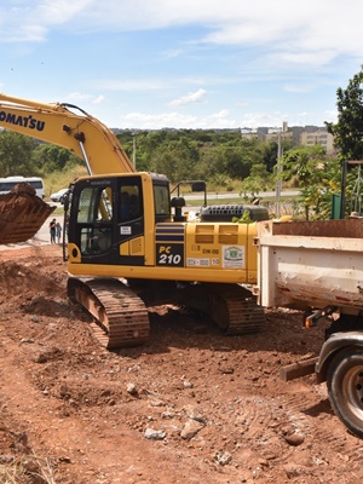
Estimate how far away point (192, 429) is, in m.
5.768
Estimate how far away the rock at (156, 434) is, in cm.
568.0
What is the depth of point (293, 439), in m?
5.492
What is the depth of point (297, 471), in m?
4.939
